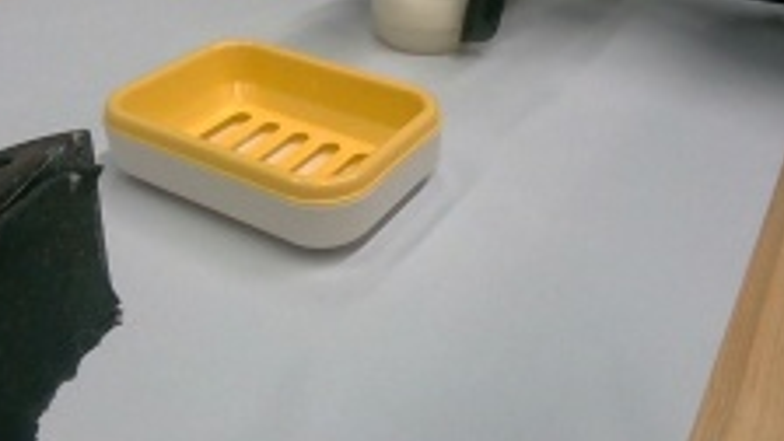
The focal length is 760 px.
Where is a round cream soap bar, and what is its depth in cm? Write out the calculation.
Location: (418, 1)
Endpoints: (371, 2), (464, 18)
Apparent span = √((464 - 371)² + (18 - 2)²) = 94 px
Actual span ≈ 5.7 cm
Depth = focal length · actual span / apparent span = 760 · 5.7 / 94 = 46.1 cm
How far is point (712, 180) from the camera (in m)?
0.349
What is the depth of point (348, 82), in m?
0.354
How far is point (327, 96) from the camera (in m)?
0.362
